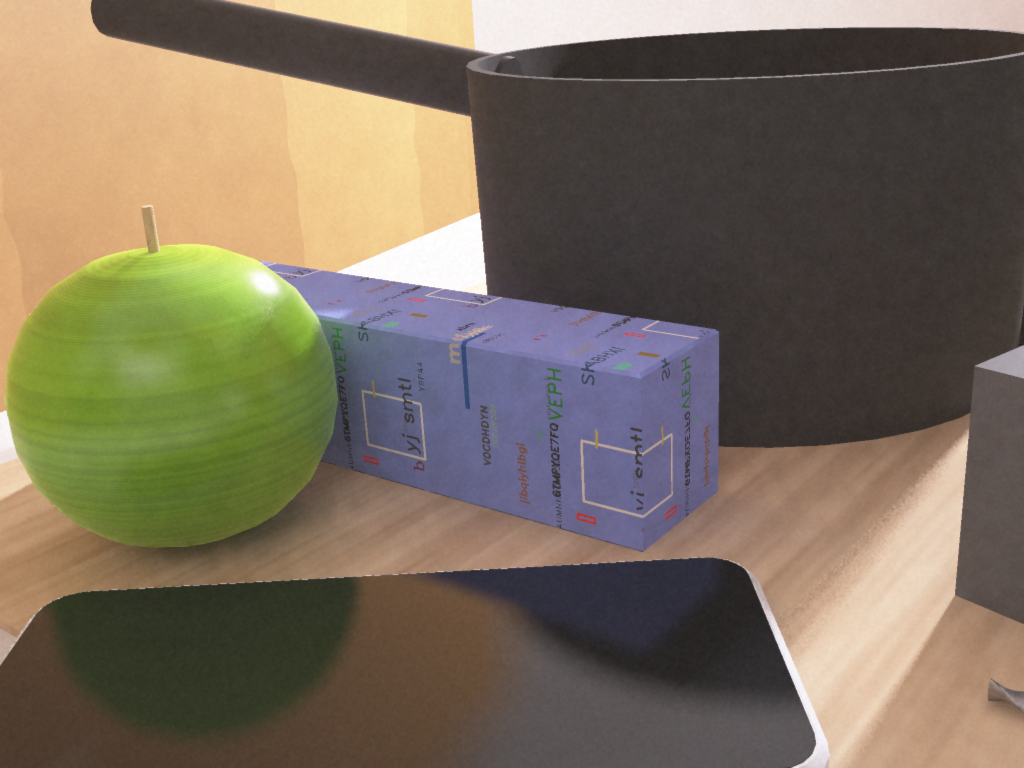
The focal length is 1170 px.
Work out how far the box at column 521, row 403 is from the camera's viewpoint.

Roughly 264 mm.

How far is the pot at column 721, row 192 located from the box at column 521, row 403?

Roughly 74 mm.

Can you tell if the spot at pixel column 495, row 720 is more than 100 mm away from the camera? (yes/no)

Yes.

